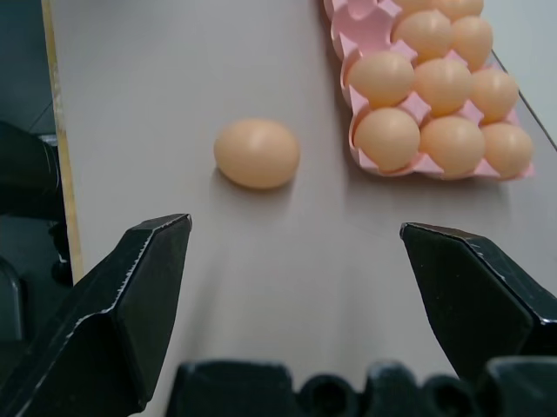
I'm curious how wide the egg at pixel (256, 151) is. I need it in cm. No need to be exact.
My estimate is 5 cm.
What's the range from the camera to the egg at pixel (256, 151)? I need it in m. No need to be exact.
Depth: 0.18 m.
